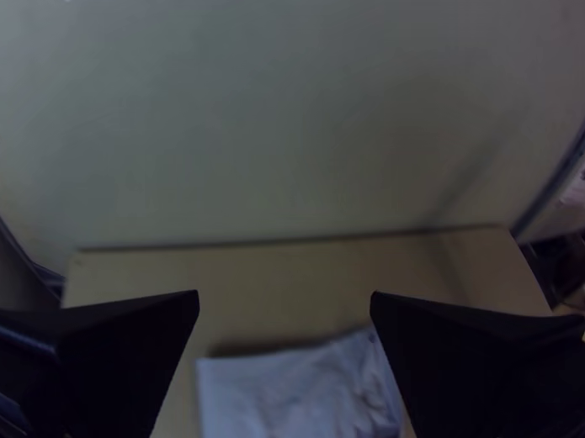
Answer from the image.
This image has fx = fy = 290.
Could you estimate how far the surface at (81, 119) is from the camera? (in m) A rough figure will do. 0.31 meters
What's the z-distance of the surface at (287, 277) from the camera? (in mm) 545 millimeters
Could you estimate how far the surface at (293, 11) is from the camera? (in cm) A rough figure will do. 29 centimeters
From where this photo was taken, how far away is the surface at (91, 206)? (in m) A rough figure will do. 0.43 meters
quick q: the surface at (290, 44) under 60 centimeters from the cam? yes
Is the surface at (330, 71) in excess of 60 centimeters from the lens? no
